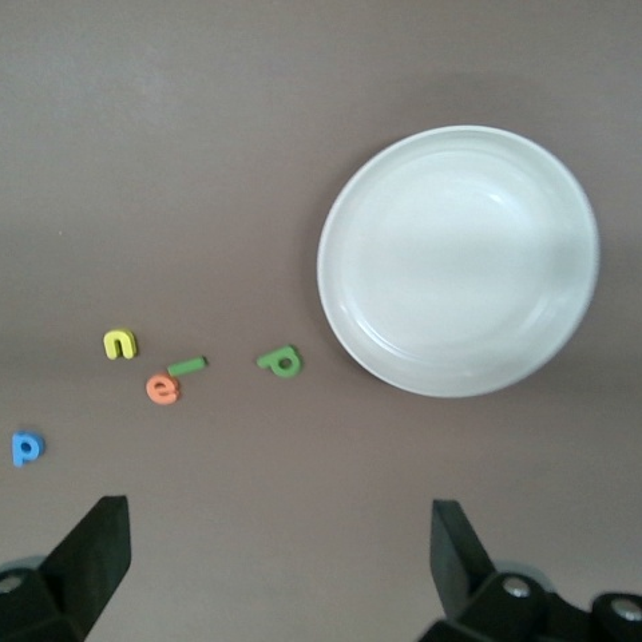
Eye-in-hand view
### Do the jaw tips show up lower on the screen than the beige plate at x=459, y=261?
Yes

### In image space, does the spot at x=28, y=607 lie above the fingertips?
No

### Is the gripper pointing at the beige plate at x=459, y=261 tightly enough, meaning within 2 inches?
No

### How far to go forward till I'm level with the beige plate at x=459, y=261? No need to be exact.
9 inches

